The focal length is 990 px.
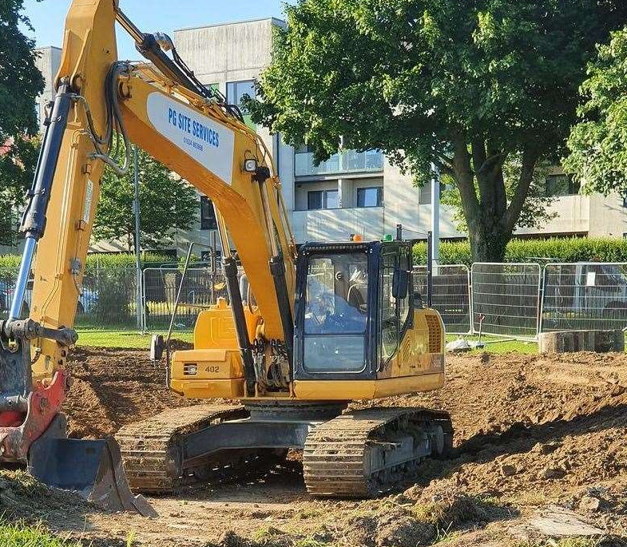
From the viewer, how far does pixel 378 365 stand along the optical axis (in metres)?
9.52

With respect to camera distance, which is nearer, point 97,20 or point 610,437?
point 97,20

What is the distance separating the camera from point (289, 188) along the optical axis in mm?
46256

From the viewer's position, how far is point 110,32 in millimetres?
7919

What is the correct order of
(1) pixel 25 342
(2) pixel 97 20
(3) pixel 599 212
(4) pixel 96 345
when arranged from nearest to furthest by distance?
1. (1) pixel 25 342
2. (2) pixel 97 20
3. (4) pixel 96 345
4. (3) pixel 599 212

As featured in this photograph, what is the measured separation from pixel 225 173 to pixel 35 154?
23910mm

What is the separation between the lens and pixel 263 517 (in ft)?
27.9

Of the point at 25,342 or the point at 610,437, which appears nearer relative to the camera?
the point at 25,342

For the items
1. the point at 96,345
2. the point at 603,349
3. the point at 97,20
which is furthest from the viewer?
the point at 96,345

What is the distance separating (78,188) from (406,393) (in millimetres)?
4547

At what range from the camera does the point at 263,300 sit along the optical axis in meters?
10.0

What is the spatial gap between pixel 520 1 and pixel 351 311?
44.5 ft

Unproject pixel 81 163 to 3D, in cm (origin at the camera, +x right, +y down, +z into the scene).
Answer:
(-172, -82, 734)

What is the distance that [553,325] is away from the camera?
783 inches

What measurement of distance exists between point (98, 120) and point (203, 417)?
145 inches

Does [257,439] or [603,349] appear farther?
[603,349]

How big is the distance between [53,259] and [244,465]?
4.57m

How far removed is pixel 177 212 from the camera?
44469mm

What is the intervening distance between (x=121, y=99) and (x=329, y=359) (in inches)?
129

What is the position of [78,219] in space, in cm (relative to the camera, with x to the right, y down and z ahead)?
(-172, -40, 724)

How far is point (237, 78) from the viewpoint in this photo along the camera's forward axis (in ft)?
149

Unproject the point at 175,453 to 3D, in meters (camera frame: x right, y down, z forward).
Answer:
(-1.34, 1.75, 9.55)

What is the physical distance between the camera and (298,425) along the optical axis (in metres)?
9.72
